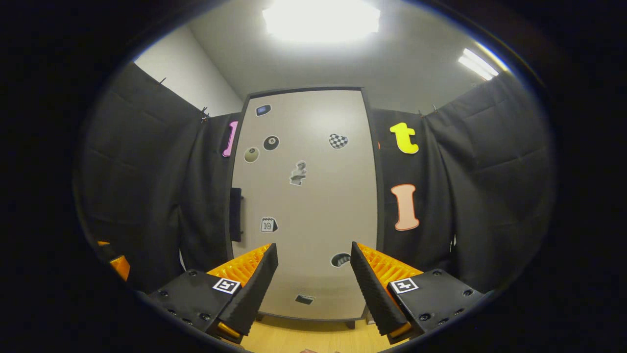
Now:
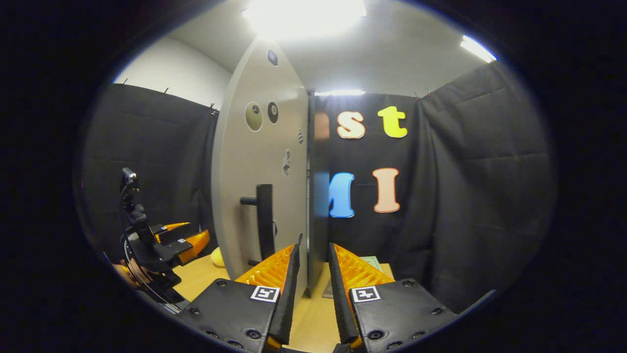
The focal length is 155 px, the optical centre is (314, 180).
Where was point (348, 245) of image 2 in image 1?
hidden
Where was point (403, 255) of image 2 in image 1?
hidden
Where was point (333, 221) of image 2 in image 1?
hidden
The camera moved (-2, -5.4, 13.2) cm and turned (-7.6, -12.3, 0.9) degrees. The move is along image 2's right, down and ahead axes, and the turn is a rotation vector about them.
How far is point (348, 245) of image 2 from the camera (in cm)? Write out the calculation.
In image 1: hidden, so can't triangulate
Estimated depth ≈ 91.0 cm
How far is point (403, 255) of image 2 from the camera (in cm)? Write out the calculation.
In image 1: hidden, so can't triangulate
Estimated depth ≈ 80.7 cm
